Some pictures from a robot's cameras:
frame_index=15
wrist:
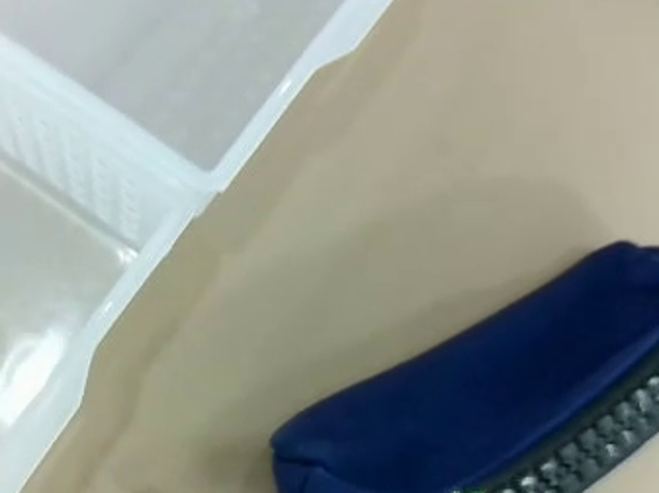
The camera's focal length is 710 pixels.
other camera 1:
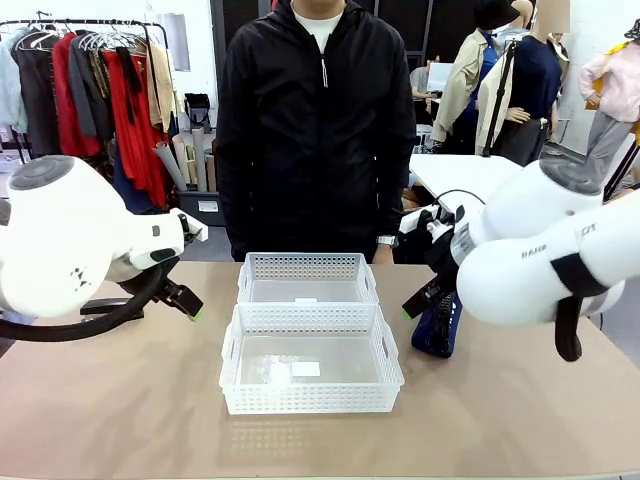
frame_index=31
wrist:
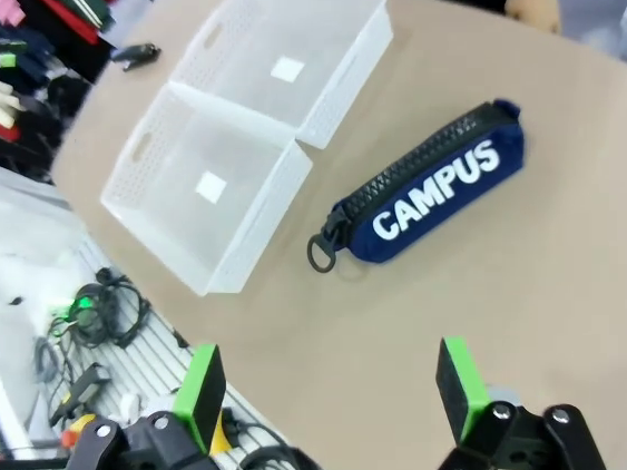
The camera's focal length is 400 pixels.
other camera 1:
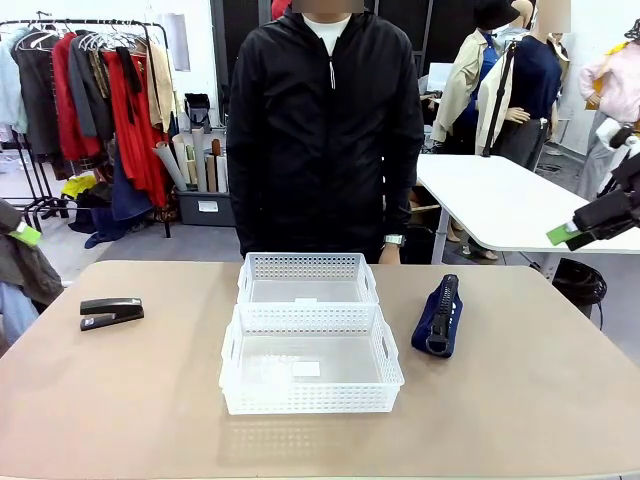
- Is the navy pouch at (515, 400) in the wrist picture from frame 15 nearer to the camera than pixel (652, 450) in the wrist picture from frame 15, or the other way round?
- The navy pouch at (515, 400) in the wrist picture from frame 15.
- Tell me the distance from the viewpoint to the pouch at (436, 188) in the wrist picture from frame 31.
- I'd estimate 401 mm.
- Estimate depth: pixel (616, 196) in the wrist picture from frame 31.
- That's 337 mm.
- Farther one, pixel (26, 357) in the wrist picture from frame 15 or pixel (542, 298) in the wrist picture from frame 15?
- Looks like pixel (542, 298) in the wrist picture from frame 15.
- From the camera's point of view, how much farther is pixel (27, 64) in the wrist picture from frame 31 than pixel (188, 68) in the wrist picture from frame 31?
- Just about 766 mm.
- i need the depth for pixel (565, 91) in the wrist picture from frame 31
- Around 384 mm.
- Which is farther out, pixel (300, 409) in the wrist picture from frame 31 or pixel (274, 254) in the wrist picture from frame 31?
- Farther: pixel (274, 254) in the wrist picture from frame 31
